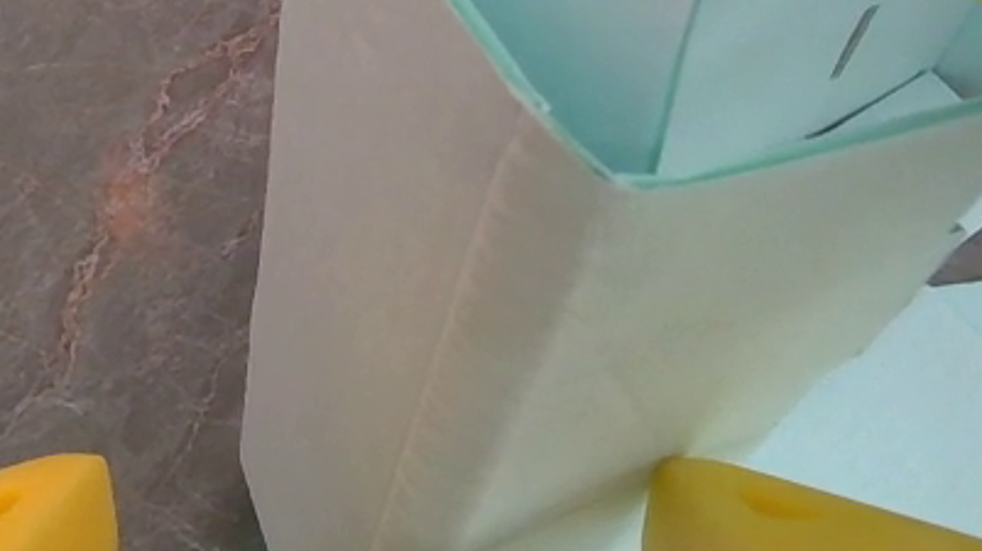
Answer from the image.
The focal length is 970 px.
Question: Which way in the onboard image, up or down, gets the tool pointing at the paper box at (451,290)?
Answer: Nudge it up.

